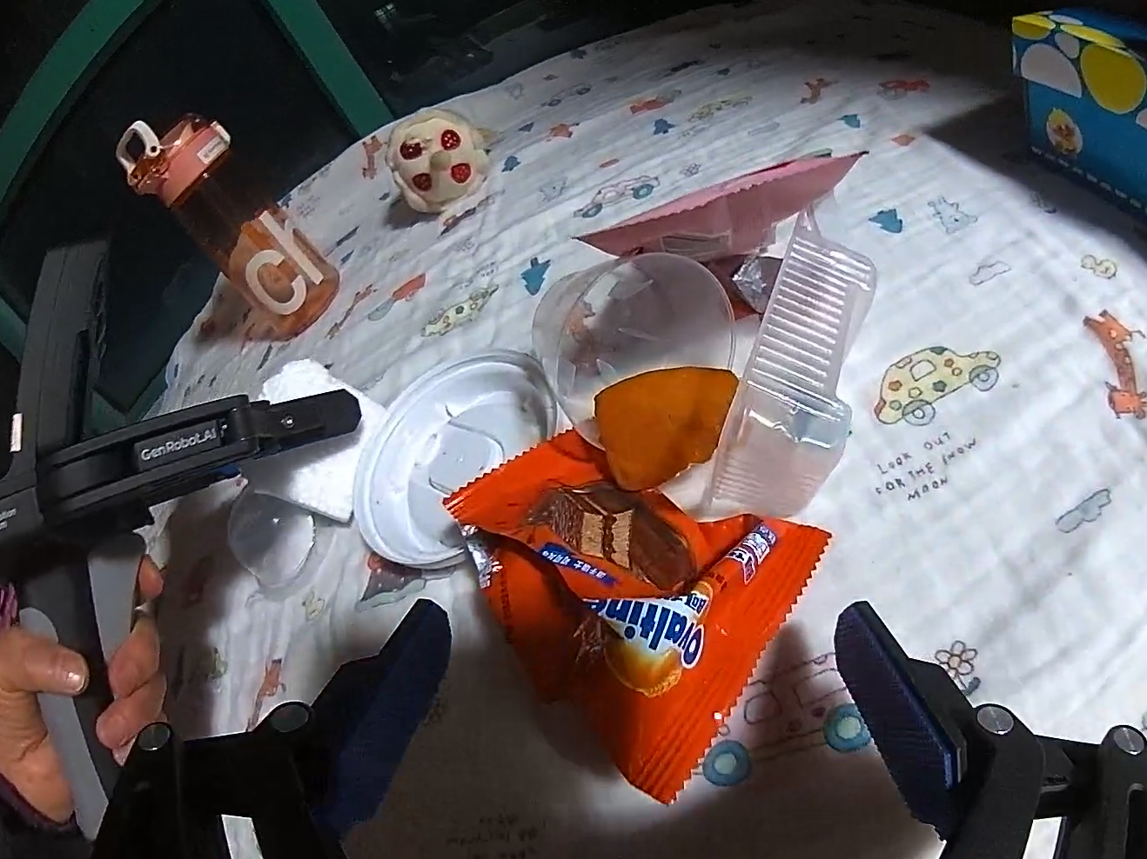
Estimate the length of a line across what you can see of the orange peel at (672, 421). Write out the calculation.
Physical size ≈ 3.4 cm
Edge pixels: (654, 369), (689, 469)
Size in the image = √((689 - 654)² + (469 - 369)²) = 106 px
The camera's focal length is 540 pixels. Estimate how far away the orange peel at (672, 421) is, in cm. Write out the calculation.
Distance from the camera = focal length × physical size / size in the image = 540 × 3.4 / 106 = 17.3 cm
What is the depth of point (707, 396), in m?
0.161
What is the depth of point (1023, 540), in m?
0.121
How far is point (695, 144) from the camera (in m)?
0.300
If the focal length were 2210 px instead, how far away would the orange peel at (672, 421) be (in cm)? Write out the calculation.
Distance from the camera = focal length × physical size / size in the image = 2210 × 3.4 / 106 = 70.9 cm
